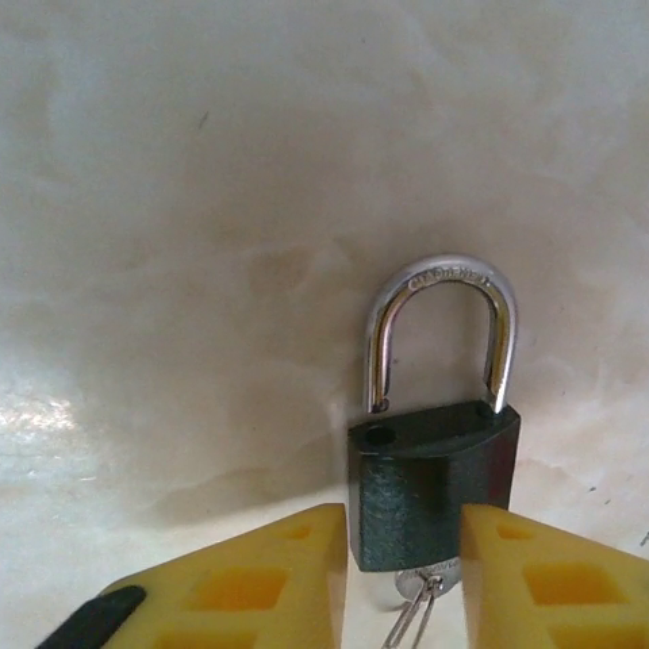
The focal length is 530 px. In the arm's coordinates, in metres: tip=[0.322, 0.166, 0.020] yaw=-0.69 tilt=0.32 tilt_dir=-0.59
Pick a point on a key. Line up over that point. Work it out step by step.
Key: pixel (415, 602)
Going straight down, the gripper lands at: (400, 521)
Gap right in the image ≈ 0.007 m
Gap up in the image ≈ -0.035 m
Image right, in the arm's axes = (cos(yaw), sin(yaw)) = (cos(-0.69), sin(-0.69)) = (0.771, -0.637)
Image up, in the arm's axes = (-sin(yaw), cos(yaw)) = (0.637, 0.771)
Move = gap right · image right + gap up · image up = 0.007 · (0.771, -0.637) + (-0.035) · (0.637, 0.771) = (-0.017, -0.031) m
Goal = tip + move = (0.322, 0.166) + (-0.017, -0.031) = (0.305, 0.135) m
Length of the move = √((-0.017)² + (-0.031)²) = 0.035 m
Lined up before moving (within 0.02 m)? 0.035 ≥ 0.02, so no
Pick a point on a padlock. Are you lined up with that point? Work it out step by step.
Padlock: pixel (429, 494)
Going straight down, the gripper lands at: (400, 521)
Gap right in the image ≈ 0.006 m
Gap up in the image ≈ 0.006 m
Image right, in the arm's axes = (cos(yaw), sin(yaw)) = (cos(-0.69), sin(-0.69)) = (0.771, -0.637)
Image up, in the arm's axes = (-sin(yaw), cos(yaw)) = (0.637, 0.771)
Move = gap right · image right + gap up · image up = 0.006 · (0.771, -0.637) + 0.006 · (0.637, 0.771) = (0.008, 0.001) m
Goal = tip + move = (0.322, 0.166) + (0.008, 0.001) = (0.330, 0.167) m
Length of the move = √(0.008² + 0.001²) = 0.008 m
Lined up (within 0.02 m)? 0.008 < 0.02, so yes
